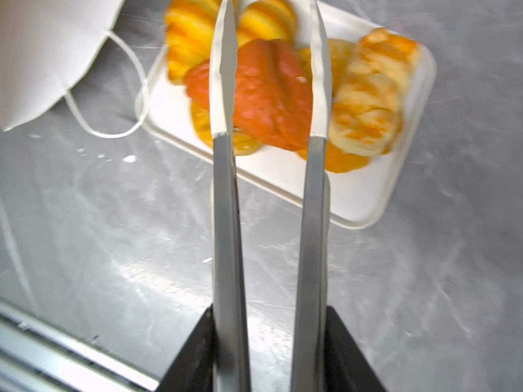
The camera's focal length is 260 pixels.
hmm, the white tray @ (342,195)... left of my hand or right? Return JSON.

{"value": "right"}

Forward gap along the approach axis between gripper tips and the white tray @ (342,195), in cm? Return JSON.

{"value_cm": 18.8}

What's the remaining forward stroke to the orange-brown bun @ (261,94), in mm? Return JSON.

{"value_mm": 169}

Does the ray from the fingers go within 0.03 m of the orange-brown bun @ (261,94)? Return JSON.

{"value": false}

